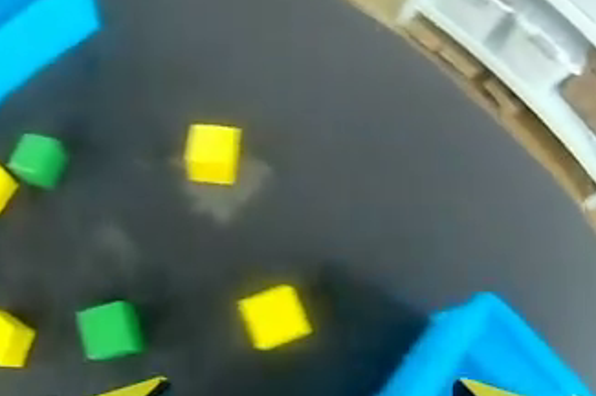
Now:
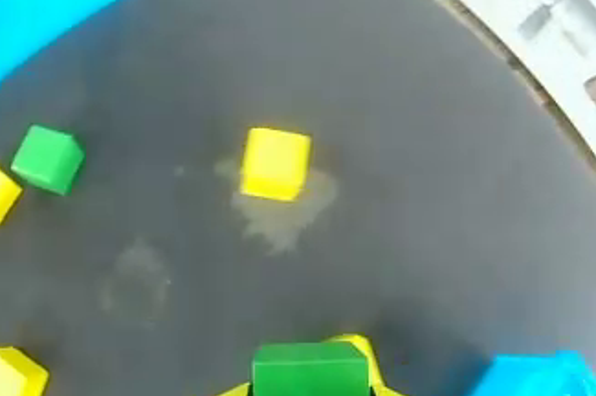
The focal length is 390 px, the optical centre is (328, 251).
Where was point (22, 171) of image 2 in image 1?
[18, 170]
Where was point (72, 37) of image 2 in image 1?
[58, 65]
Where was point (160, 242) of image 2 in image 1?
[128, 222]
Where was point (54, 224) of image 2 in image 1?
[43, 213]
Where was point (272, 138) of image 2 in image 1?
[209, 132]
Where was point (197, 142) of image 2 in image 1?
[158, 142]
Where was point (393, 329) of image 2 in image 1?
[327, 287]
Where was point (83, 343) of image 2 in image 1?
[64, 308]
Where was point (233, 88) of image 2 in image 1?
[188, 99]
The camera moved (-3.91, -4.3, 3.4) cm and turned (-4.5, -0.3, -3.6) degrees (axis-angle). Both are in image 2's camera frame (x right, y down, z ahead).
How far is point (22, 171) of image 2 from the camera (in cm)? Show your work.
Match in image 1: (18, 170)
Lens distortion: too large to triangulate
Estimated depth: about 17.0 cm
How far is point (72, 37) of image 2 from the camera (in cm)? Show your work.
Match in image 1: (58, 65)
Lens distortion: too large to triangulate
Estimated depth: about 21.7 cm
